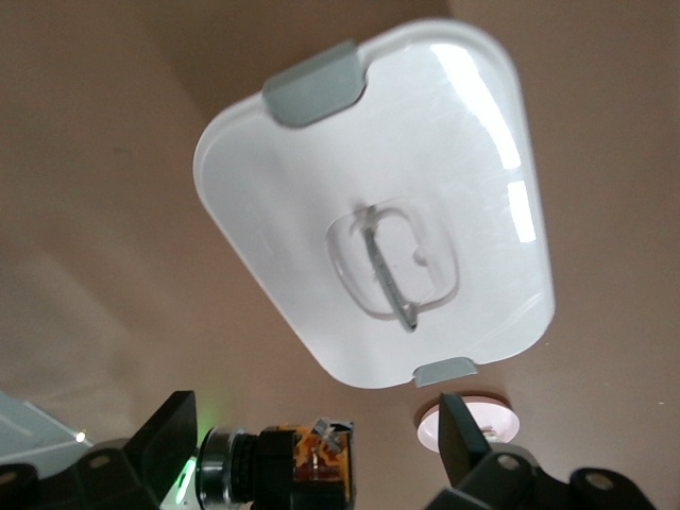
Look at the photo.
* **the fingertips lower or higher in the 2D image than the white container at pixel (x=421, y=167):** Lower.
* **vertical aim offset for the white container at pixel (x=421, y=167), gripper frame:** Up: 0.12 metres.
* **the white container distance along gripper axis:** 0.14 metres.
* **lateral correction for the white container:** Right.
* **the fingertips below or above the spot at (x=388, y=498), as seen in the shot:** Above.
